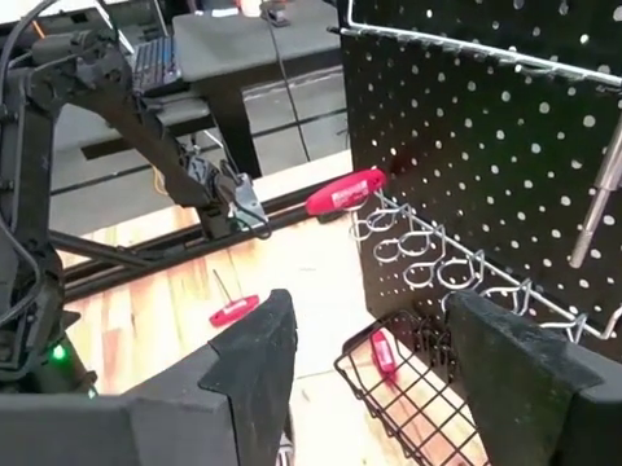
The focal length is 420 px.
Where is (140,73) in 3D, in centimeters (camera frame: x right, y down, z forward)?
(-43.1, -40.6, 108.4)

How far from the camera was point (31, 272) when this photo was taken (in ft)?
1.241

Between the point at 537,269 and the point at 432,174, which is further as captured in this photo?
the point at 432,174

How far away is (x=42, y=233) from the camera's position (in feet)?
1.280

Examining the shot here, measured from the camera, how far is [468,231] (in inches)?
12.77

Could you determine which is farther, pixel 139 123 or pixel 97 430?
pixel 139 123

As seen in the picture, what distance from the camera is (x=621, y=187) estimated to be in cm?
20.9

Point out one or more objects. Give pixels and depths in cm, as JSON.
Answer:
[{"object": "red screwdriver", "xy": [346, 194], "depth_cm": 36.8}]

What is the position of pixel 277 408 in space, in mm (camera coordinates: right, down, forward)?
(-7, 36, 85)

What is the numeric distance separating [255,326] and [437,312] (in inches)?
14.67

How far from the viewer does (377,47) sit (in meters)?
0.318

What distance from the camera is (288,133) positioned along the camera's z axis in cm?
277.7

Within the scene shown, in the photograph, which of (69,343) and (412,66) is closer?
(412,66)

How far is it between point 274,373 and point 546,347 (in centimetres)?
4.9

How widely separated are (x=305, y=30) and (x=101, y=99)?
0.728 meters

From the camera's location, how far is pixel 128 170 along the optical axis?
110.19 inches

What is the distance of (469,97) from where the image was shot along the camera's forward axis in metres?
0.267

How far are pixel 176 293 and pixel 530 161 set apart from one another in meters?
0.589
